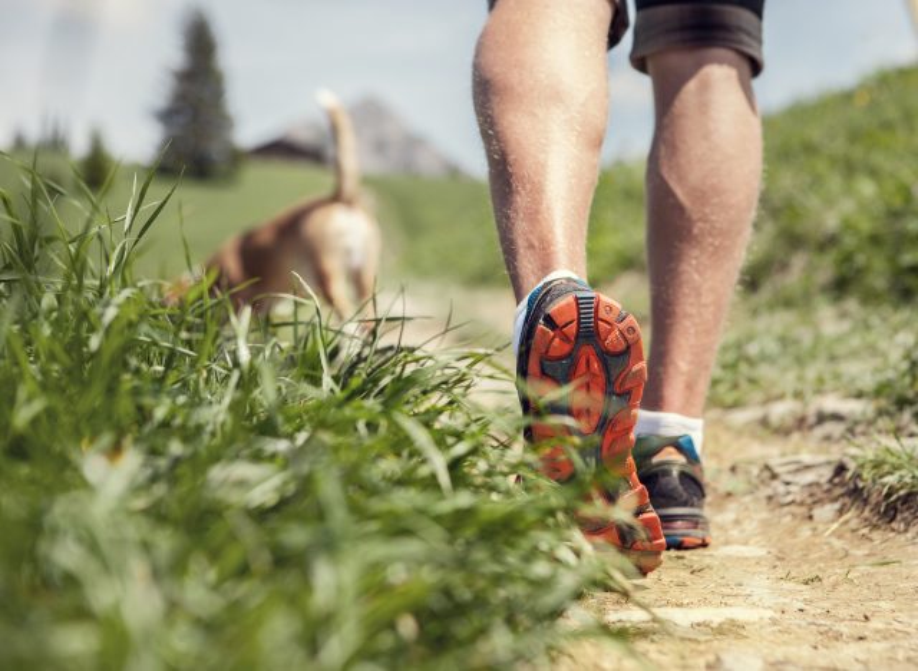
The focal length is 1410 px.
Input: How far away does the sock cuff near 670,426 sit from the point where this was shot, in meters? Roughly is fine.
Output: I'd say 1.44 meters.
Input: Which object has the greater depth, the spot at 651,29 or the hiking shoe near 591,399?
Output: The spot at 651,29 is more distant.
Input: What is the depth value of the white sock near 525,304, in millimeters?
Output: Close to 1212 millimeters.
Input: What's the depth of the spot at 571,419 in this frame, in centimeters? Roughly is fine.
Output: Roughly 116 centimeters.
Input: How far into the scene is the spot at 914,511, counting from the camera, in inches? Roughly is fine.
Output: Close to 56 inches.
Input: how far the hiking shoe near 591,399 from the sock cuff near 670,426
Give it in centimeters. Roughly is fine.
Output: They're about 28 centimeters apart.
